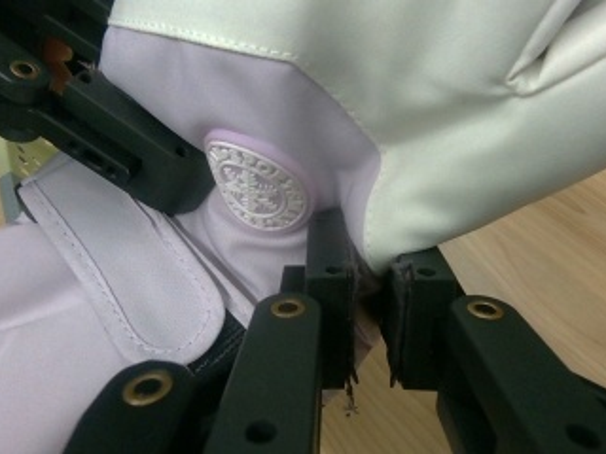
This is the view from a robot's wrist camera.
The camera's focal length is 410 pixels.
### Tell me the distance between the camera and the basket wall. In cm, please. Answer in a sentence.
I can't find the basket wall in this picture.

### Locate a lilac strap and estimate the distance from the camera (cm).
[125, 265], 9.8 cm

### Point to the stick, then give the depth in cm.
I can't tell, because I don't see any stick.

